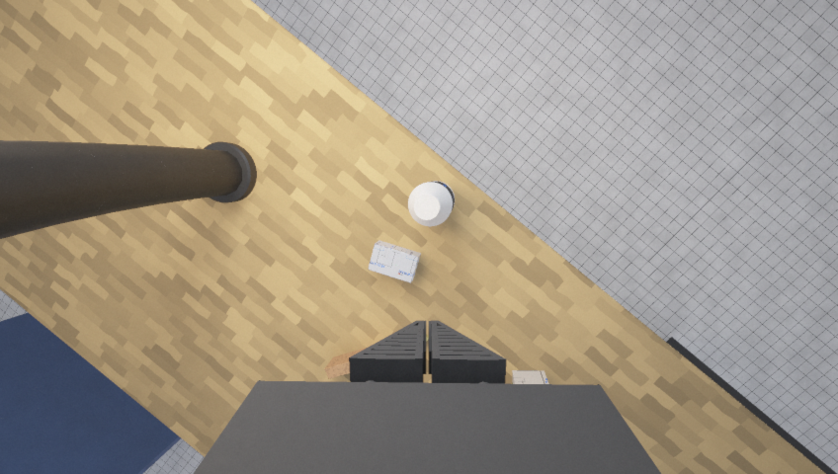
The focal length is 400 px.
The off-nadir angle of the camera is 12 deg.
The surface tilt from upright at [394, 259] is 90 deg.
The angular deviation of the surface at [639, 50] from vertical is 90 deg.
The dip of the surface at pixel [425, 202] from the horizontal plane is 0 deg.
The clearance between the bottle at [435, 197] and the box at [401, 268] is 5.4 centimetres.
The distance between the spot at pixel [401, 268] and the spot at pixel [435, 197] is 14.9 centimetres.
